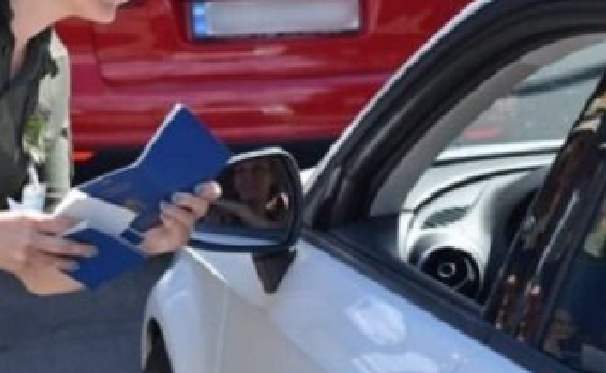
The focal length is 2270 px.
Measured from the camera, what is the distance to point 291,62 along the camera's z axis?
7.90 m

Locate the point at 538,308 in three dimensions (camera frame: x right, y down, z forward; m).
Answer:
(0.30, 0.16, 2.90)

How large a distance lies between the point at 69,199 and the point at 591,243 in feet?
2.61

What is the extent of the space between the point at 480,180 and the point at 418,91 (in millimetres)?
654

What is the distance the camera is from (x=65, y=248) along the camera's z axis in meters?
3.18

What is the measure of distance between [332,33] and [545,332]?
5100 mm

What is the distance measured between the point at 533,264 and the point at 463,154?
4.57 feet

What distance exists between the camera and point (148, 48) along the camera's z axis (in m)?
7.76

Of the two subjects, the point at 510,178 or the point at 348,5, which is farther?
the point at 348,5

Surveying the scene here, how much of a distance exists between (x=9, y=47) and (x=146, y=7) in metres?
4.18

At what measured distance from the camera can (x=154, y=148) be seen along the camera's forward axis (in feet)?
10.7

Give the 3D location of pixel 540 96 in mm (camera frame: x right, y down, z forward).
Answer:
(420, -159, 4033)

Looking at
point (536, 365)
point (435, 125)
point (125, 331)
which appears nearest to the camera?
point (536, 365)

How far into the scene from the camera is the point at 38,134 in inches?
149

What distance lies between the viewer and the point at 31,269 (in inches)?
128

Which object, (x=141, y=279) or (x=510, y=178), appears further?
(x=141, y=279)

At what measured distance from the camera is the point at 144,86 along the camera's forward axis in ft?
25.5

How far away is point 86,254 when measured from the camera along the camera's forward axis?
3197mm

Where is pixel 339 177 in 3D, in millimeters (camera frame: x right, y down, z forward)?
(63, -16, 3879)

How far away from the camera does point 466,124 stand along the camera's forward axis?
3741mm

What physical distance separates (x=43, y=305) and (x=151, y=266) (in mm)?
699

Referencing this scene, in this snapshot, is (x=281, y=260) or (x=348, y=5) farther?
(x=348, y=5)

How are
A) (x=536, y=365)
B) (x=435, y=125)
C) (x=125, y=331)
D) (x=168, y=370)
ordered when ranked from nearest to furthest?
(x=536, y=365) → (x=435, y=125) → (x=168, y=370) → (x=125, y=331)
